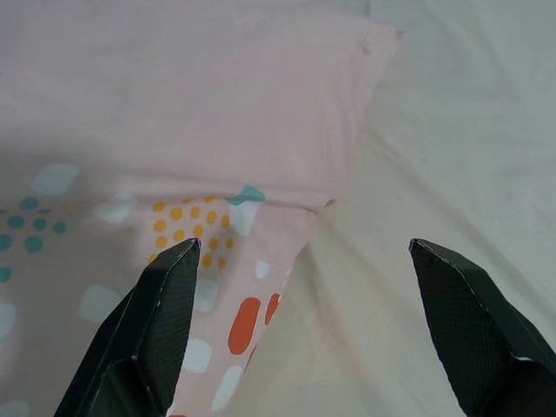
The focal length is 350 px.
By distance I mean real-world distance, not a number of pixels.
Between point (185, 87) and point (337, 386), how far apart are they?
25.5cm

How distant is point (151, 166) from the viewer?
196 mm

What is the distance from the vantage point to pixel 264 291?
21.6 cm

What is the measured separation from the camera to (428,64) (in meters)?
0.432

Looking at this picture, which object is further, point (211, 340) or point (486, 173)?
point (486, 173)

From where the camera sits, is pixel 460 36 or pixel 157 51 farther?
pixel 460 36

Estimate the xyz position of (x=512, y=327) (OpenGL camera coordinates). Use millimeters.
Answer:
(47, -24, -70)

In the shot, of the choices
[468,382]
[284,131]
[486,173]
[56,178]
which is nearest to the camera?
[468,382]

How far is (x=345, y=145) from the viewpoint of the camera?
11.46 inches

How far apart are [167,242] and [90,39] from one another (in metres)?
0.131

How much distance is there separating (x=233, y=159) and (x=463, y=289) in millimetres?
162

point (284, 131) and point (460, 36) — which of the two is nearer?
point (284, 131)

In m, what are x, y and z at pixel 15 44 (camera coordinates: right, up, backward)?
(-0.145, 0.089, -0.196)

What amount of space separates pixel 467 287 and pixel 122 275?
152 mm

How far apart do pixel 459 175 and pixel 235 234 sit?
277mm

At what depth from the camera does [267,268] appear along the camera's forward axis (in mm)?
220

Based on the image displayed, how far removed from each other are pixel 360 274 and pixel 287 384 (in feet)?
0.369

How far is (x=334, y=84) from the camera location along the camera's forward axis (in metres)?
0.284

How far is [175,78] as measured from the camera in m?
0.217

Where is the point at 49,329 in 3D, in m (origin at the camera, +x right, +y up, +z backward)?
(-0.100, -0.055, -0.155)

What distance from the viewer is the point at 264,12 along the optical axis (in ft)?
0.855

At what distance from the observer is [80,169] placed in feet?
0.598

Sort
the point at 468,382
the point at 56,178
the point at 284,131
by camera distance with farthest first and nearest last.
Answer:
the point at 284,131 > the point at 56,178 > the point at 468,382
